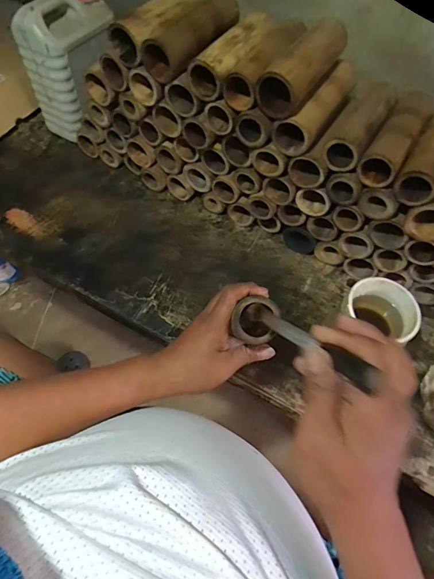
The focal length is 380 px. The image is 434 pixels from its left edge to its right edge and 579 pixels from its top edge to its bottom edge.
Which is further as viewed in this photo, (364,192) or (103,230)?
(103,230)

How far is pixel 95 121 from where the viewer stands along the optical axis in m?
0.696

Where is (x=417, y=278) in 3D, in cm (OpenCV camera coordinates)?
(32.5, -1.8, 61.5)

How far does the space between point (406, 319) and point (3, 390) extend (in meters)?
0.478

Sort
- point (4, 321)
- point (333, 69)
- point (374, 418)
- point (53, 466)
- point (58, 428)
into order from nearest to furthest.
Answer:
point (374, 418), point (53, 466), point (58, 428), point (333, 69), point (4, 321)

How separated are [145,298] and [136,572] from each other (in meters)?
0.420

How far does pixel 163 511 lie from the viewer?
26.4 centimetres

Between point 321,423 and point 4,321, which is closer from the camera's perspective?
point 321,423

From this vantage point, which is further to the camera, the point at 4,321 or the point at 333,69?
the point at 4,321

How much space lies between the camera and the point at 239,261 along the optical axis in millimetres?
672

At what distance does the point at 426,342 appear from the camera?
0.606m

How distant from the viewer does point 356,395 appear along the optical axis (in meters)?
0.240

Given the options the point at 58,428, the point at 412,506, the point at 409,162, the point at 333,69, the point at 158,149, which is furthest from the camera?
the point at 412,506

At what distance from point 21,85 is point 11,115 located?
68 millimetres

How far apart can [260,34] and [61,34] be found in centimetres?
37.8

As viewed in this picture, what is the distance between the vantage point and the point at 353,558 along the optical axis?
0.856 ft

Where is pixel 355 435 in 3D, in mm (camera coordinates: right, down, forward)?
(85, 89, 232)

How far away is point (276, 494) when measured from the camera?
13.44 inches

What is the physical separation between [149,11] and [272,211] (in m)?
0.338

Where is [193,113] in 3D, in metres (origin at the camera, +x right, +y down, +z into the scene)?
(-0.035, -0.262, 0.564)

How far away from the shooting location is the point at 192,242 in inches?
27.17

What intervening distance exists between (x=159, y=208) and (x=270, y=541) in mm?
576

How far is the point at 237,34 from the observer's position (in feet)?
1.736
